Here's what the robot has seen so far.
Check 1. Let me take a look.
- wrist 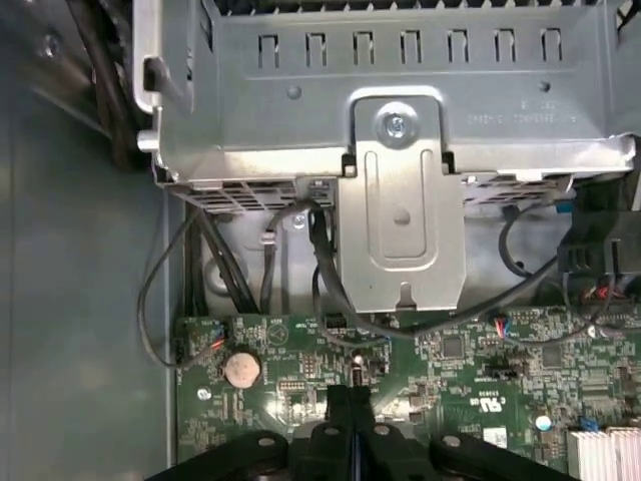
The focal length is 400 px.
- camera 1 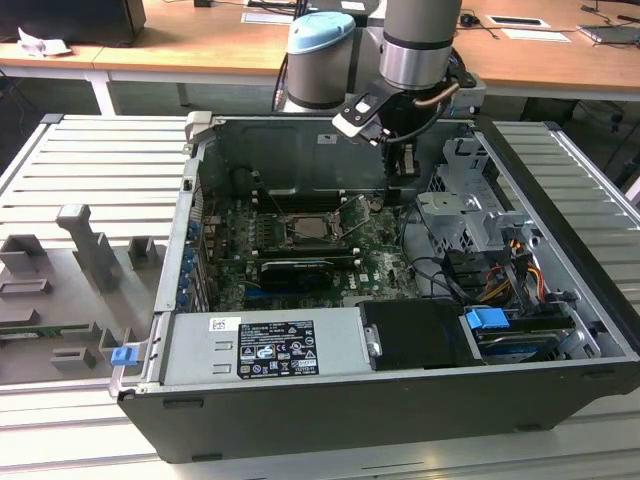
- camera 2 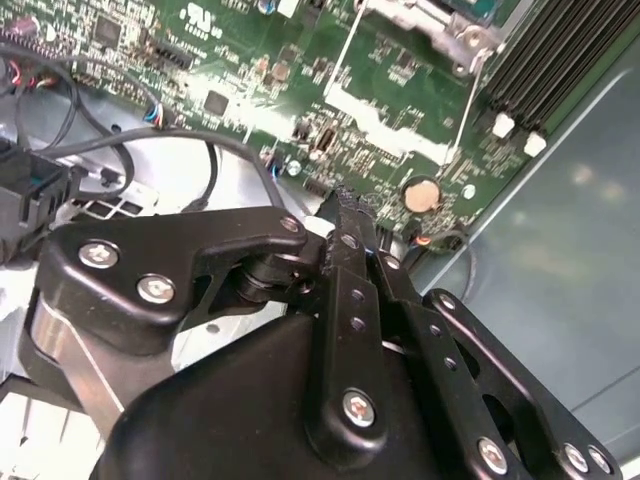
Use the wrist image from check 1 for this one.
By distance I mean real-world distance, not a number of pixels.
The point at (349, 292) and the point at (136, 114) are 103 millimeters apart.
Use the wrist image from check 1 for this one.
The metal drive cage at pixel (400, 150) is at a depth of 155 millimeters.
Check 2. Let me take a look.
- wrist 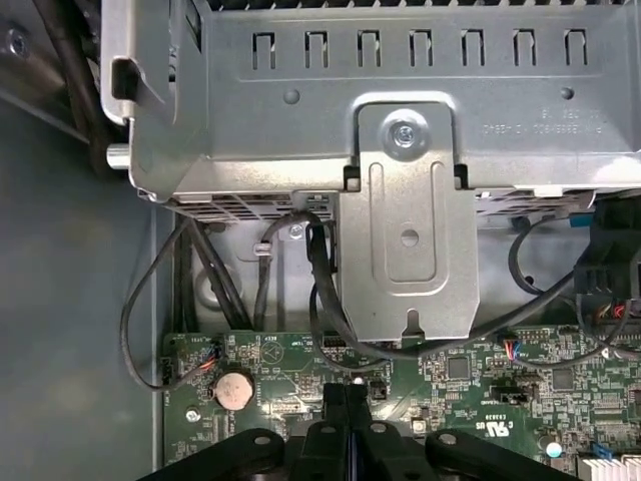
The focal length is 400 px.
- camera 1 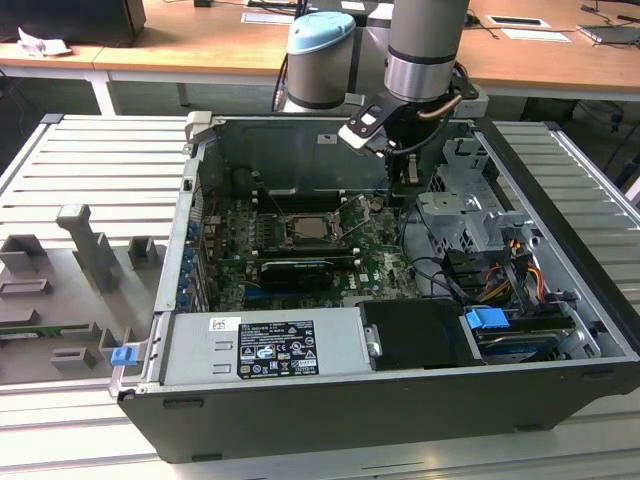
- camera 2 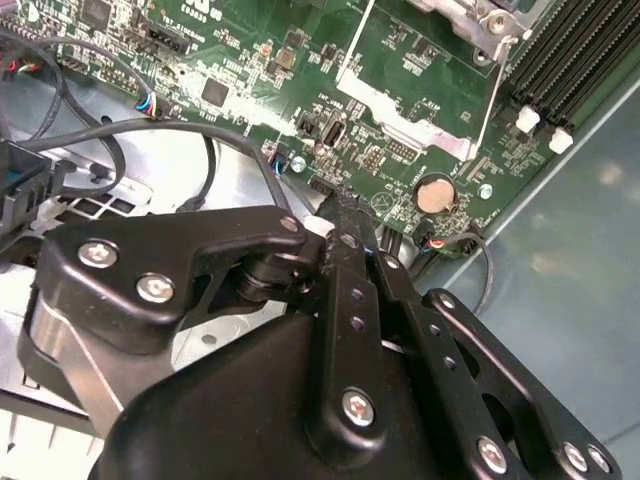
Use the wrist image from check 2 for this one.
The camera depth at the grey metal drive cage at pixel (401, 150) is 141 millimeters.
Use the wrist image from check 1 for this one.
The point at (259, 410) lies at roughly 230 millimeters from the camera.
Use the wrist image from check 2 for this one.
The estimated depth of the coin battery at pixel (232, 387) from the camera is 212 millimeters.
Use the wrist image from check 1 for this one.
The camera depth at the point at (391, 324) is 233 millimeters.
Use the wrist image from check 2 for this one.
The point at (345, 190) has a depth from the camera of 144 millimeters.
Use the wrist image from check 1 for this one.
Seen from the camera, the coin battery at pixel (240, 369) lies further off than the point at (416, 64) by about 67 millimeters.
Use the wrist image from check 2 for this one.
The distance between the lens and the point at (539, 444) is 215 millimeters.
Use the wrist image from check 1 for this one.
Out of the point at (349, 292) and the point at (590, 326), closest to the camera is the point at (349, 292).
